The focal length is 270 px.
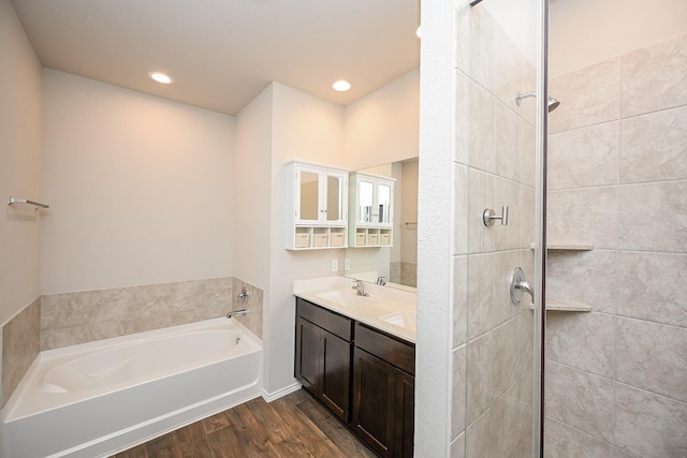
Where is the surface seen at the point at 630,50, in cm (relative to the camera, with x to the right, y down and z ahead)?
(132, -82, 125)

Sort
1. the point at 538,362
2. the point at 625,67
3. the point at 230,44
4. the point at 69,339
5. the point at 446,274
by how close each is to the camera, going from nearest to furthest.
the point at 446,274, the point at 538,362, the point at 625,67, the point at 230,44, the point at 69,339

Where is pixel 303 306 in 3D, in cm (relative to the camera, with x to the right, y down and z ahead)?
(-34, 66, 232)

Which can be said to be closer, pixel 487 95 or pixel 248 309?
pixel 487 95

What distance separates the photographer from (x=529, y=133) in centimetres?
97

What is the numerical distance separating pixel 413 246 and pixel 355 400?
3.72 ft

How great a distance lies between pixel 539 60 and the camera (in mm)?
966

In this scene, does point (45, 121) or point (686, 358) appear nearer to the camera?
point (686, 358)

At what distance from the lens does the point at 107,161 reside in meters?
2.38

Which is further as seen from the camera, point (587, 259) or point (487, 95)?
point (587, 259)

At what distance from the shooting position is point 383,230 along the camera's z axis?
2352mm

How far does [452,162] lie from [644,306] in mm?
1224

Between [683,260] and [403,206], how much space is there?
56.6 inches

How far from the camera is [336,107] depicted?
2.73 meters

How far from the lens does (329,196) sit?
8.20ft

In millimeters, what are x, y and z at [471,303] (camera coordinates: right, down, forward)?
(427, 246, 905)

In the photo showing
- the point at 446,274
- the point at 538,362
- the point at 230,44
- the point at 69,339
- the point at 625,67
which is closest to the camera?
the point at 446,274

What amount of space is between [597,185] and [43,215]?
12.1 ft

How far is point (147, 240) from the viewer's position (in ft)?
8.43

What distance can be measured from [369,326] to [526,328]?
2.80 feet

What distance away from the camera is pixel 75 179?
7.39ft

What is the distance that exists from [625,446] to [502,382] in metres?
0.86

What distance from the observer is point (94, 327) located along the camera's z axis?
231 centimetres
